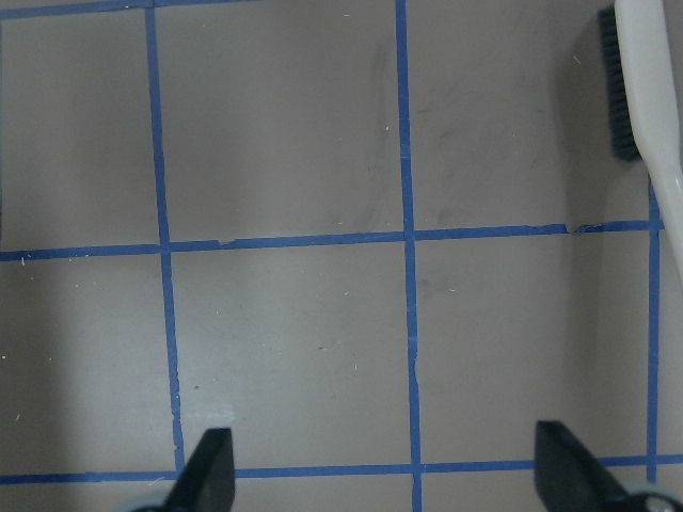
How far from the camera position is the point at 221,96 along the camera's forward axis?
0.48m

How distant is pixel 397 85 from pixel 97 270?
350 mm

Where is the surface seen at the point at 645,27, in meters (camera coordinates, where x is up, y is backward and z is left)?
(0.194, -0.415, -0.255)

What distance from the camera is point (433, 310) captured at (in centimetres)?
49.3

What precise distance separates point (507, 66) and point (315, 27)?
18.7 centimetres

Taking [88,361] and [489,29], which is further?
[88,361]

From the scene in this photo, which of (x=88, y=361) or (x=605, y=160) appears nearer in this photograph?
(x=605, y=160)

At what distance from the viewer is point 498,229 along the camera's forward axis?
0.48 m

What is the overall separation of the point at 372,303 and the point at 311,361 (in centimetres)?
8.6

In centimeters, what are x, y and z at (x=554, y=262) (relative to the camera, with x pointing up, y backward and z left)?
(-0.5, -48.5, -20.7)

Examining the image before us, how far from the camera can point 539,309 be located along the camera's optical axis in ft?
1.61

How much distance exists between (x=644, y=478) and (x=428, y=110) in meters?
0.43

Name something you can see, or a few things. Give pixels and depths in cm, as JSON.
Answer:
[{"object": "brush", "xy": [640, 96], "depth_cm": 42.0}]

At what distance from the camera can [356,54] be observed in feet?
1.56

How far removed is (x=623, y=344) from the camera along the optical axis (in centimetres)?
49.0

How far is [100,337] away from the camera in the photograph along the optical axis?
507mm

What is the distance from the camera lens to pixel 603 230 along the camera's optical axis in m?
0.48
